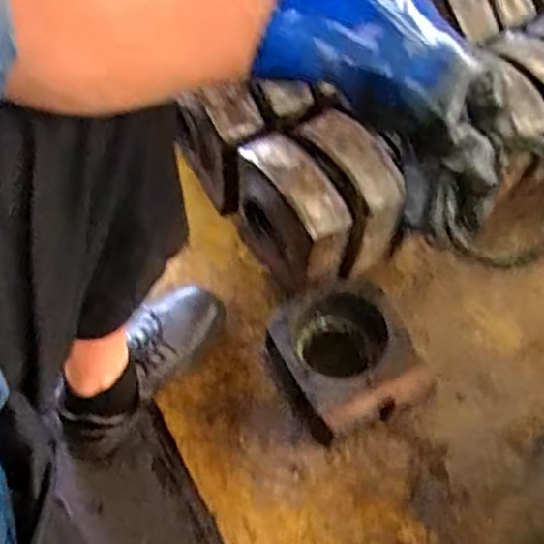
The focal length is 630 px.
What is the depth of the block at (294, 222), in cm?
84.3
